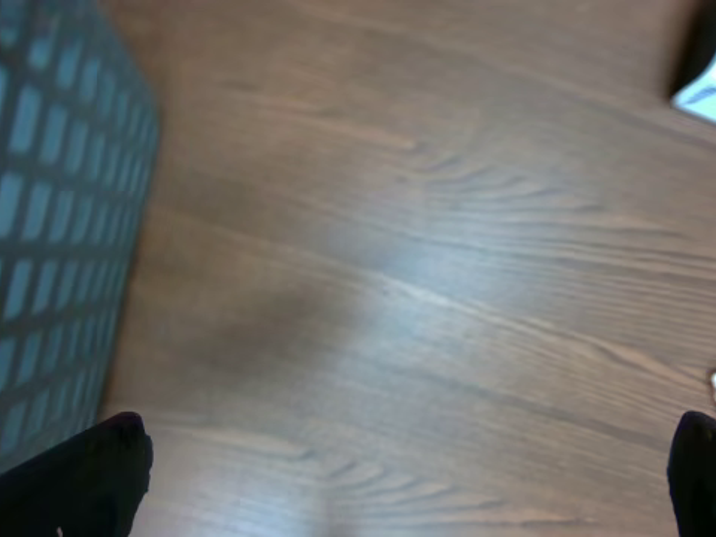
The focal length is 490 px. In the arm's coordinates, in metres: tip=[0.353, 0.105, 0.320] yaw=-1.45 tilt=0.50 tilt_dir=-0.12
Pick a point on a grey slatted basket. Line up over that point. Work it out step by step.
Grey slatted basket: pixel (30, 188)
Going straight down, the gripper lands at: (337, 317)
Offset right in the image ≈ -0.141 m
Offset up in the image ≈ 0.070 m
Image right, in the arm's axes = (cos(yaw), sin(yaw)) = (cos(-1.45), sin(-1.45)) = (0.121, -0.993)
Image up, in the arm's axes = (-sin(yaw), cos(yaw)) = (0.993, 0.121)
Move = offset right × image right + offset up × image up = -0.141 × (0.121, -0.993) + 0.070 × (0.993, 0.121) = (0.052, 0.148) m
New position = tip + move = (0.353, 0.105) + (0.052, 0.148) = (0.405, 0.253) m
Distance to move = √(0.052² + 0.148²) = 0.157 m
Lined up before the move (within 0.02 m)? 0.157 ≥ 0.02, so no
